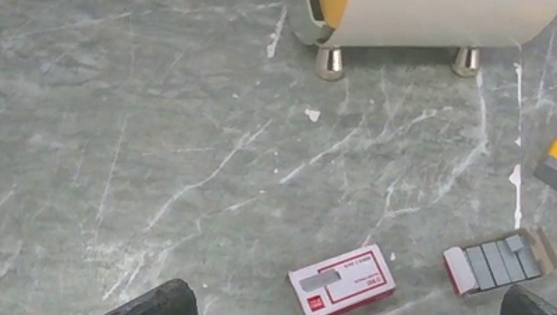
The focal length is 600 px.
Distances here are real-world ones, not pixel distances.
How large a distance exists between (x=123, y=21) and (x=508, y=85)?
1.109 ft

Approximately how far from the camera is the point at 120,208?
445 mm

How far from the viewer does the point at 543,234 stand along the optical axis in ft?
1.49

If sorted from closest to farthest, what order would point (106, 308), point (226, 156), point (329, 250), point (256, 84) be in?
point (106, 308)
point (329, 250)
point (226, 156)
point (256, 84)

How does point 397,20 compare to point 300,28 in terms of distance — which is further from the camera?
point 300,28

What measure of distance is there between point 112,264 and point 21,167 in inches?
3.87

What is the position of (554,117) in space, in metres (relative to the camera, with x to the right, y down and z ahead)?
(0.251, -0.037, 0.523)

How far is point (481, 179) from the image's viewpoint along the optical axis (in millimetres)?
482

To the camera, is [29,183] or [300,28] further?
[300,28]

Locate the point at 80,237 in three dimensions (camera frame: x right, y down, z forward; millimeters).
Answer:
(-134, 56, 431)

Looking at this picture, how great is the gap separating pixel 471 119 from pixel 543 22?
10.5cm

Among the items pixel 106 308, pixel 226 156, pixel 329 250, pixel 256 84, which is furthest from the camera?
pixel 256 84

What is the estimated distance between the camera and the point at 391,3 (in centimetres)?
40.3

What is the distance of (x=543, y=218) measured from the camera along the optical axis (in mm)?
468

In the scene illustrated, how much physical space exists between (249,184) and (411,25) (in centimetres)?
16.6

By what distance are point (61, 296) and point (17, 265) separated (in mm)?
37

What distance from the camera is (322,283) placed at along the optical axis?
410 mm

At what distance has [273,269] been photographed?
16.87 inches

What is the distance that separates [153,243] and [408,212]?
0.625 ft

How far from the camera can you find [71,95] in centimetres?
49.0

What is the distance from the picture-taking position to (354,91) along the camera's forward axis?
0.52 m

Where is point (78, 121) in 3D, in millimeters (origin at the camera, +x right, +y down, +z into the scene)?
(-146, -25, 478)
